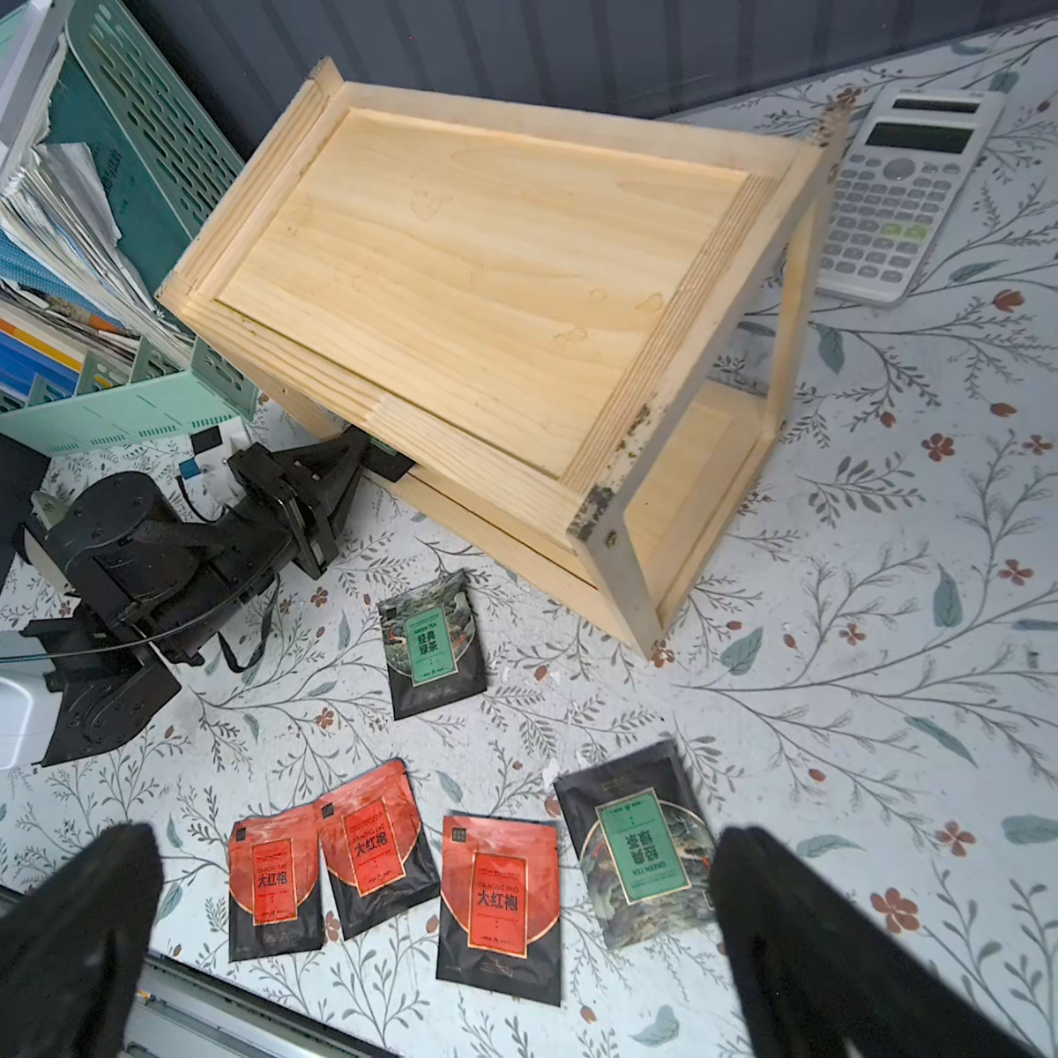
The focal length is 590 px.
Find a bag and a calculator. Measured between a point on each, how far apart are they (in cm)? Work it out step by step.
Bag: pixel (498, 938), depth ≈ 37.1 cm
Calculator: pixel (916, 148), depth ≈ 42.7 cm
Gap across the image ≈ 58.3 cm
Depth gap = 42.7 − 37.1 = 5.6 cm
Straight-line distance = √(gap across the image² + depth gap²) = √(58.3² + 5.6²) = 58.6 cm
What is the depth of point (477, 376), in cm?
26.3
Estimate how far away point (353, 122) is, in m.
0.372
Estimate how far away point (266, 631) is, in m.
0.530
